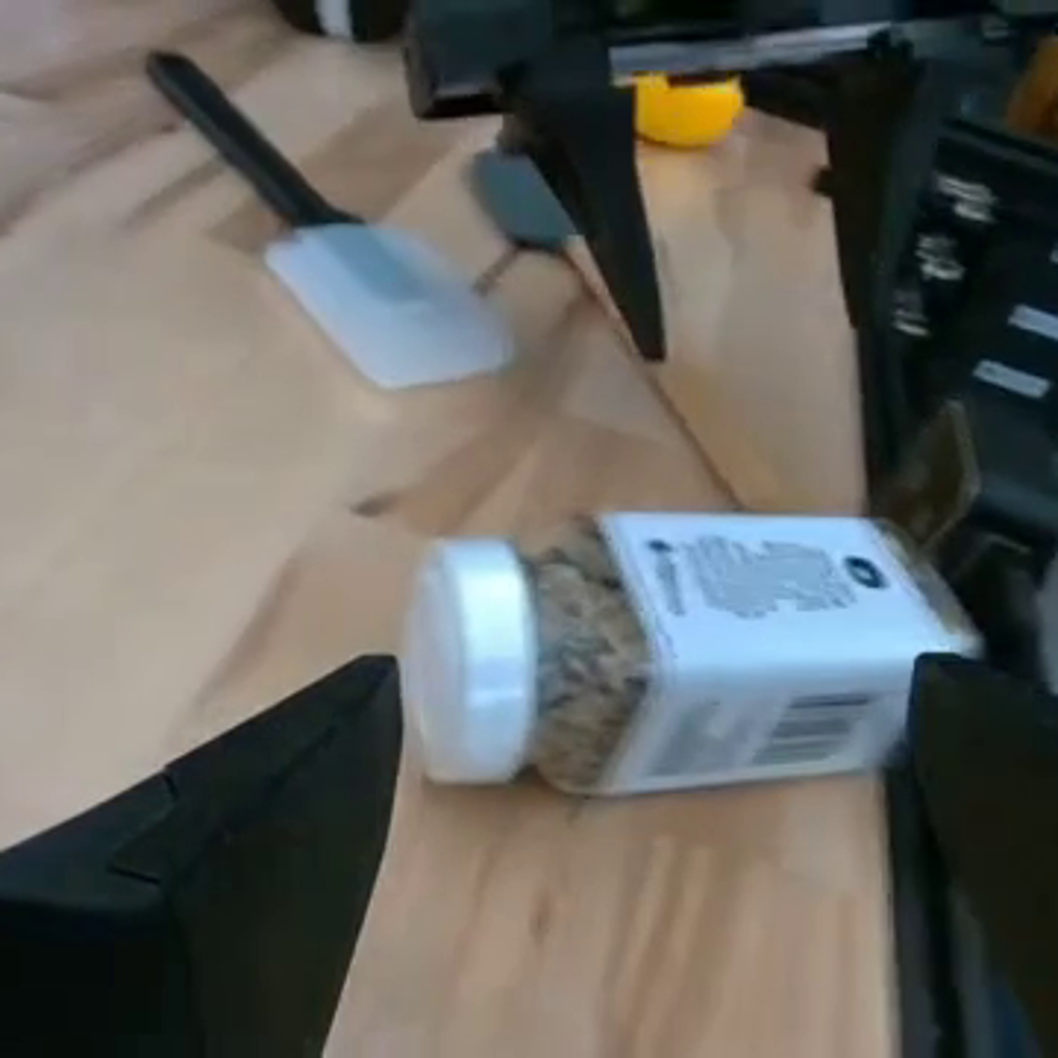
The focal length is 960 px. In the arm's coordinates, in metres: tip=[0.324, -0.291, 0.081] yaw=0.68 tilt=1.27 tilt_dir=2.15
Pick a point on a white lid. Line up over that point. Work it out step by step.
White lid: pixel (474, 662)
Going straight down, the gripper lands at: (478, 1006)
Error right in the image ~ -0.011 m
Error up in the image ~ 0.039 m
Image right, in the arm's axes = (cos(yaw), sin(yaw)) = (cos(0.68), sin(0.68)) = (0.778, 0.629)
Image up, in the arm's axes = (-sin(yaw), cos(yaw)) = (-0.629, 0.778)
Move = error right * image right + error up * image up = -0.011 * (0.778, 0.629) + 0.039 * (-0.629, 0.778) = (-0.033, 0.023) m
Target = tip + move = (0.324, -0.291) + (-0.033, 0.023) = (0.291, -0.268) m
Distance to move = sqrt((-0.033)**2 + 0.023**2) = 0.040 m
Lined up before moving (within 0.02 m)? 0.040 >= 0.02, so no
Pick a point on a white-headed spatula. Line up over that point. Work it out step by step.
White-headed spatula: pixel (333, 251)
Going straight down, the gripper lands at: (478, 1006)
Error right in the image ~ -0.066 m
Error up in the image ~ 0.226 m
Image right, in the arm's axes = (cos(yaw), sin(yaw)) = (cos(0.68), sin(0.68)) = (0.778, 0.629)
Image up, in the arm's axes = (-sin(yaw), cos(yaw)) = (-0.629, 0.778)
Move = error right * image right + error up * image up = -0.066 * (0.778, 0.629) + 0.226 * (-0.629, 0.778) = (-0.194, 0.134) m
Target = tip + move = (0.324, -0.291) + (-0.194, 0.134) = (0.130, -0.157) m
Distance to move = sqrt((-0.194)**2 + 0.134**2) = 0.236 m
Lined up before moving (within 0.02 m)? 0.236 >= 0.02, so no
